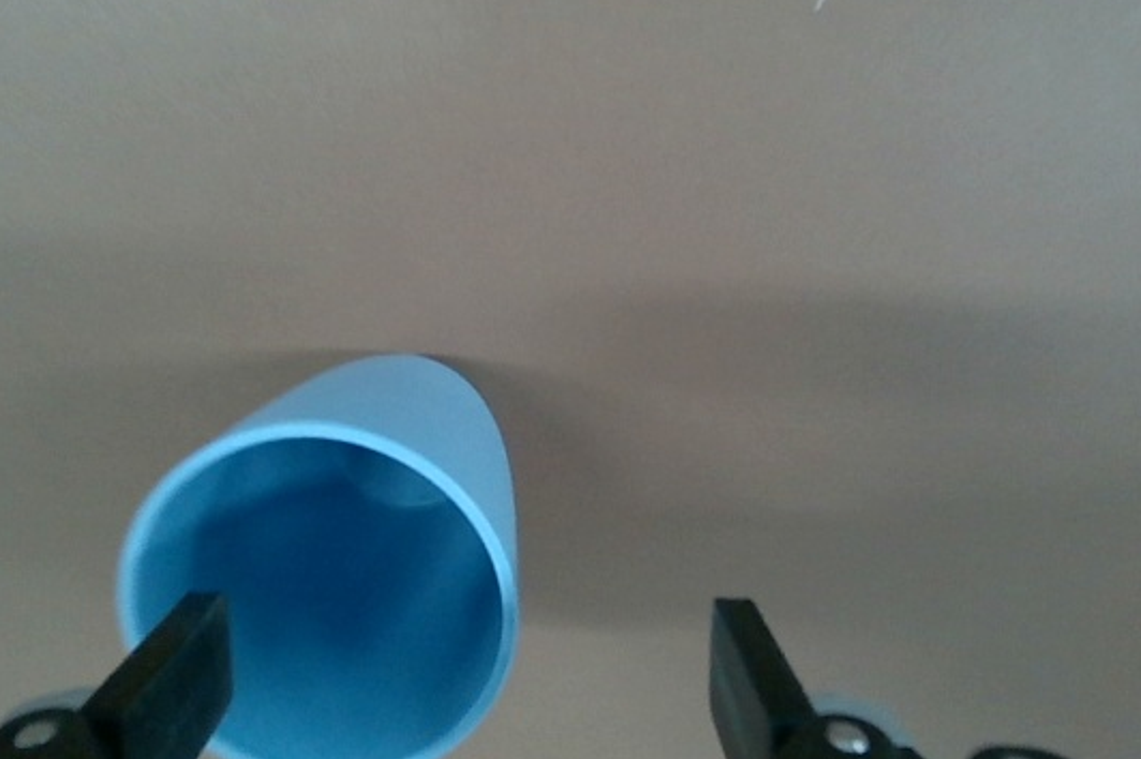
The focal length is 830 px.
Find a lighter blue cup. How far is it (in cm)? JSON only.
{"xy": [348, 515], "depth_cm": 25.6}
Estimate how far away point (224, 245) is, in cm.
25.4
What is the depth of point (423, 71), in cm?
24.3
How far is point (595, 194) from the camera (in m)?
0.25
